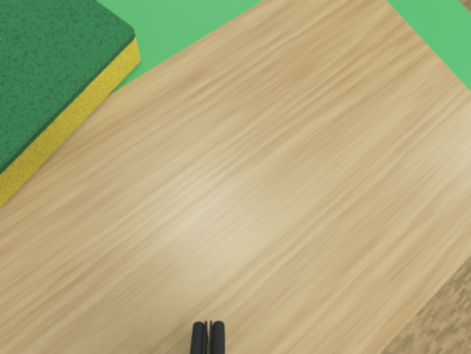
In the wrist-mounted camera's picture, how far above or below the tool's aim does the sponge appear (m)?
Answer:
up by 0.092 m
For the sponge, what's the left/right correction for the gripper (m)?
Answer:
left by 0.076 m
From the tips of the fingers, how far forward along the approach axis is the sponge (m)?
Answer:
approx. 0.069 m
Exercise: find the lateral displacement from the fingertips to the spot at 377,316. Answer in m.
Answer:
right by 0.090 m
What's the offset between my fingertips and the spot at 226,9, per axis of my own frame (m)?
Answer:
right by 0.008 m, up by 0.127 m, forward by 0.141 m
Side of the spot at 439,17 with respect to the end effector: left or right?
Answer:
right
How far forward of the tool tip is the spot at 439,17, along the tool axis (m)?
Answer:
approx. 0.161 m
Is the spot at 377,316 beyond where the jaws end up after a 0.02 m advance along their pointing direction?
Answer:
yes
